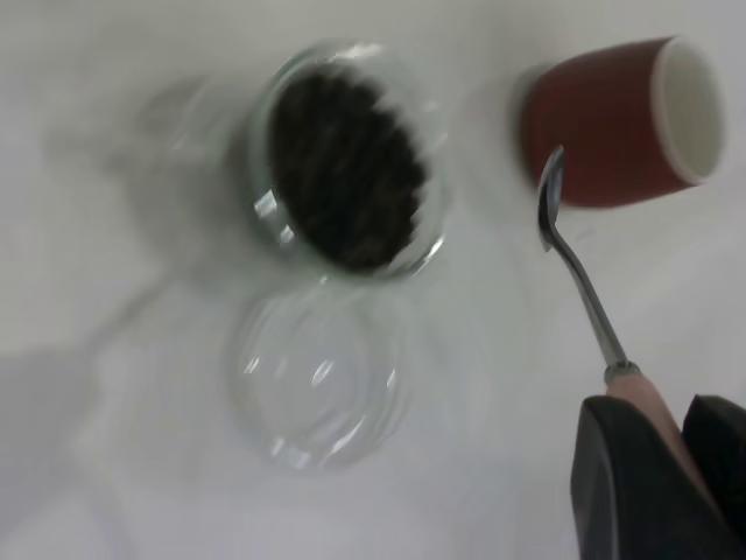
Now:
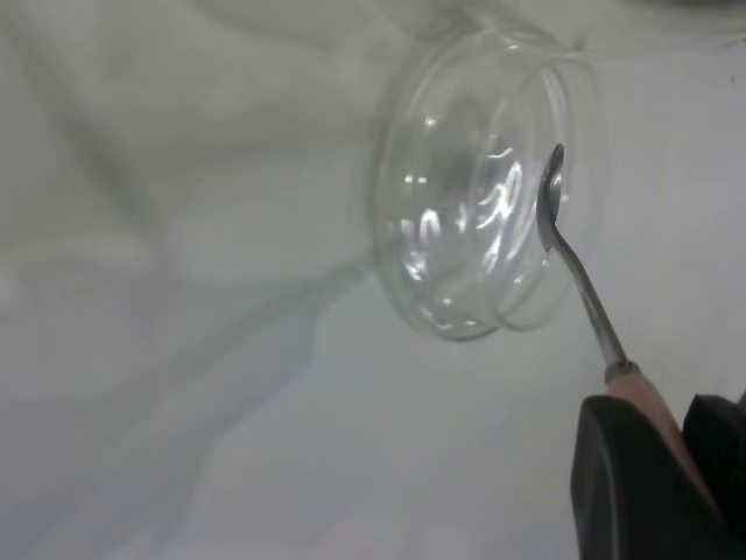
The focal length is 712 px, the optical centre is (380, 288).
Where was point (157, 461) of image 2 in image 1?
out of view
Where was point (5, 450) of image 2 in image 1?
out of view
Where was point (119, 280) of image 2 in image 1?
[69, 477]
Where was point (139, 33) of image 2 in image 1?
[64, 353]
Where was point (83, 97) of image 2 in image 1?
[37, 391]
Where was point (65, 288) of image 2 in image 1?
[39, 486]
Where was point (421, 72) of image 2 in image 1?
[254, 318]
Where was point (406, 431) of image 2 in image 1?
[302, 542]
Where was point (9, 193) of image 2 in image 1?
[5, 445]
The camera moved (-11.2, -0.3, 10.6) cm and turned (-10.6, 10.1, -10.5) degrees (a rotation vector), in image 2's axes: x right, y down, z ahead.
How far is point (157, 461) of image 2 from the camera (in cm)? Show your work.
Same point in image 1: out of view, so can't triangulate
Depth by eye ≈ 14.5 cm
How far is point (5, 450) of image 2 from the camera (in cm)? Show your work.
Same point in image 1: out of view, so can't triangulate
Depth by eye ≈ 12.1 cm
